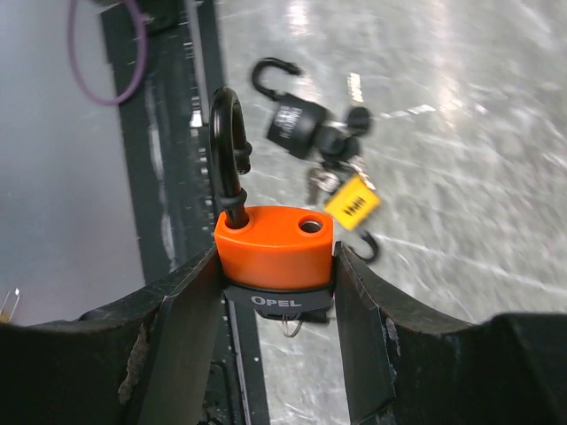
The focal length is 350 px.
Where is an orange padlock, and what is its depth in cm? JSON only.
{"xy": [275, 248], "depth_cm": 11.5}
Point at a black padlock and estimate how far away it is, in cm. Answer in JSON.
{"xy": [298, 119], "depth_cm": 34.7}
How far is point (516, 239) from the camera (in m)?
0.317
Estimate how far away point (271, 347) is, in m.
0.408
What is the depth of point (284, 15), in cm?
37.1
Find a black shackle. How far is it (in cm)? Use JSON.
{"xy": [231, 150], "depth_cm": 10.3}
